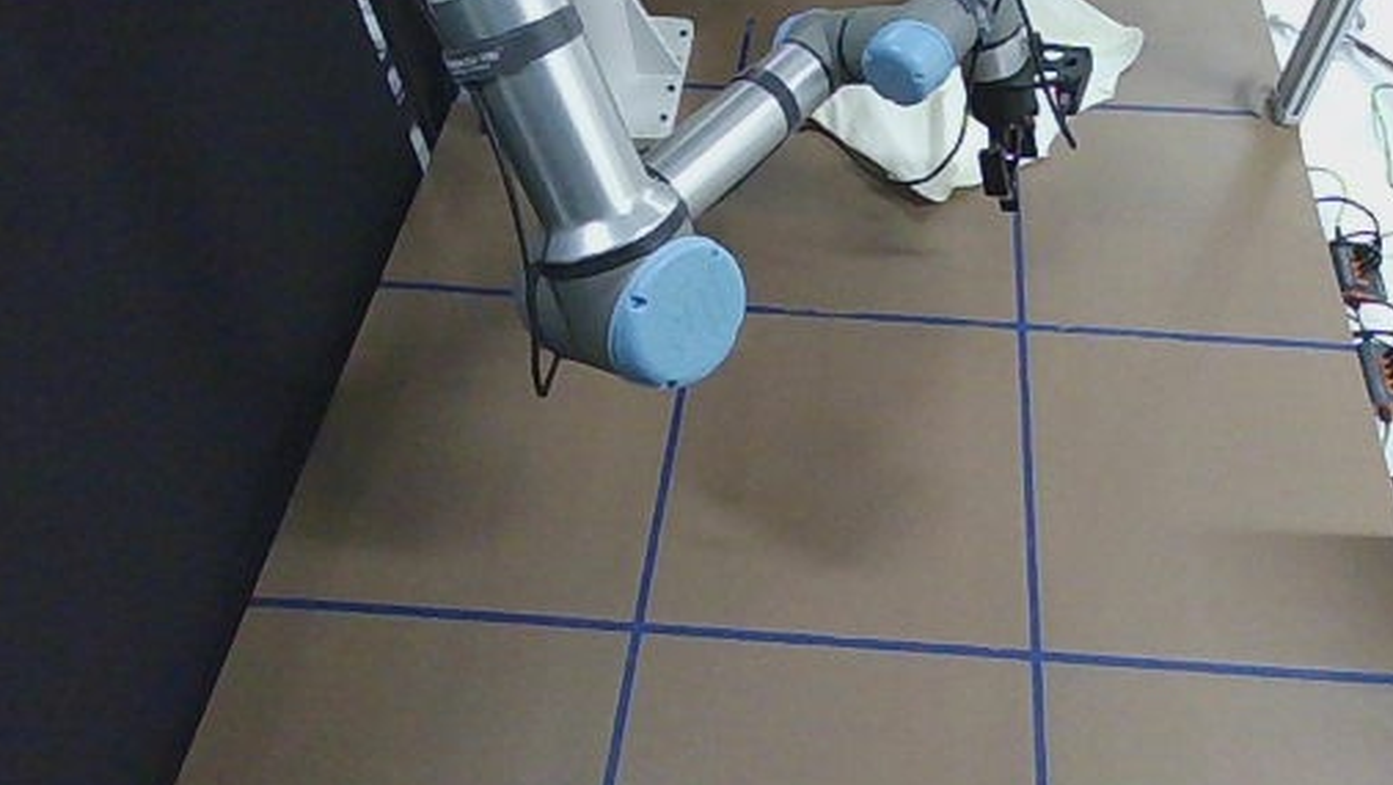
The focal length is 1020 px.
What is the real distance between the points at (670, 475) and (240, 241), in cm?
50.3
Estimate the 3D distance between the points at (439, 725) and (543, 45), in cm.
66.4
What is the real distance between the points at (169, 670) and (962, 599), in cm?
78.0
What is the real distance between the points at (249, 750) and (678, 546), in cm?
43.6
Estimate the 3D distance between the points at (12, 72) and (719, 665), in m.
0.754
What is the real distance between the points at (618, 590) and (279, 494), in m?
0.419
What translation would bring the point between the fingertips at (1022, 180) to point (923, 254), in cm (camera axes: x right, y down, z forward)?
-10.9, 8.0, 9.5
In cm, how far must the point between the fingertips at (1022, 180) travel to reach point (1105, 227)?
18.3
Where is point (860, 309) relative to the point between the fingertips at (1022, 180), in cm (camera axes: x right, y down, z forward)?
-19.2, 15.2, 4.3
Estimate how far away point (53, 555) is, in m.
0.824
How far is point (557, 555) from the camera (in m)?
1.062
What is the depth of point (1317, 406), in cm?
117.6
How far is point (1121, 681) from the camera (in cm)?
99.0
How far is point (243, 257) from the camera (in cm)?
105.5
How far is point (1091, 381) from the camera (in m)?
1.191
